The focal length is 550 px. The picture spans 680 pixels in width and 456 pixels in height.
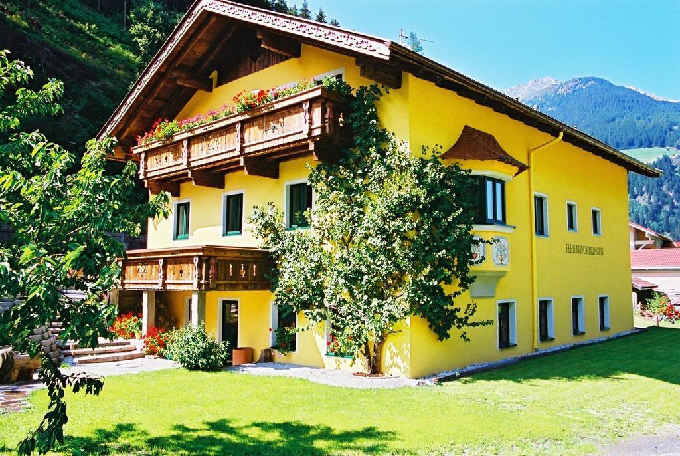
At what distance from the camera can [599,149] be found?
20.2 meters

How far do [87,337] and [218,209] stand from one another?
13.2m

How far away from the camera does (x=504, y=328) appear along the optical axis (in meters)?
16.0

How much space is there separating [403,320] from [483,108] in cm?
690

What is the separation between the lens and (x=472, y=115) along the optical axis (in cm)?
1531

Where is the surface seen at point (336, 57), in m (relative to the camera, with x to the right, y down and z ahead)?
(-0.10, -4.68, 15.00)

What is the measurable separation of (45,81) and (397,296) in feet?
94.9

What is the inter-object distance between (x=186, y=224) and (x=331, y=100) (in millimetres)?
9112

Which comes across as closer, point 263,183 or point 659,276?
point 263,183

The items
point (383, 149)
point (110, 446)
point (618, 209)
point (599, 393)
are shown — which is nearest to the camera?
point (110, 446)

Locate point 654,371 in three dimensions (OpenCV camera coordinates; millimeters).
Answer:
(7935, 3628, 13766)

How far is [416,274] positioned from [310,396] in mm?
3711

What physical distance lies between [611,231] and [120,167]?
25.2 m

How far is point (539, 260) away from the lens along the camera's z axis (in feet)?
57.0

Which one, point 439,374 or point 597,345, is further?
point 597,345

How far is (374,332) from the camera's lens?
40.8 ft

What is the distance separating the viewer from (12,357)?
1184 cm

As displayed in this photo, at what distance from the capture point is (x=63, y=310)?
17.7 feet

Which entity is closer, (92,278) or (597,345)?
(92,278)

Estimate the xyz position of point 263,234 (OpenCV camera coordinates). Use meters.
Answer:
(-2.14, 0.18, 15.38)

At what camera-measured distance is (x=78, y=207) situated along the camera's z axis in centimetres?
558

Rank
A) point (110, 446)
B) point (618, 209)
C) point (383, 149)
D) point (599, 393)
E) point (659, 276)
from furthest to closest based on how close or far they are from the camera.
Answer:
point (659, 276) > point (618, 209) > point (383, 149) > point (599, 393) > point (110, 446)

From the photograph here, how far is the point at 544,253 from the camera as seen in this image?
1762cm
